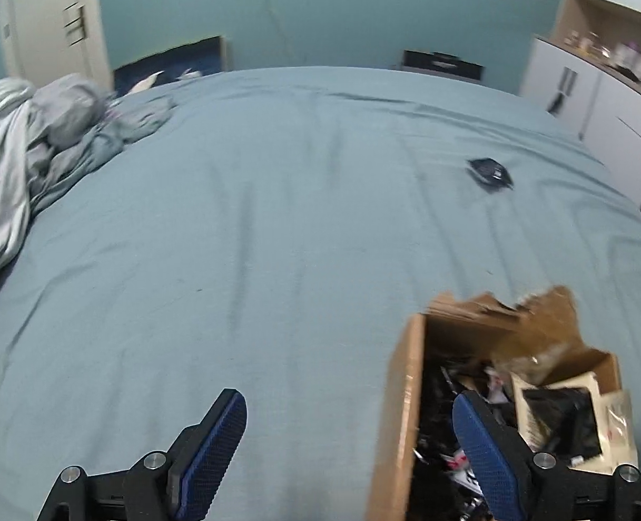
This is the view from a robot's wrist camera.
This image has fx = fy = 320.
What distance separates the bed at (x=248, y=263) from the camera? No need to be exact. Not visible? Then just say "skip".
0.31 meters
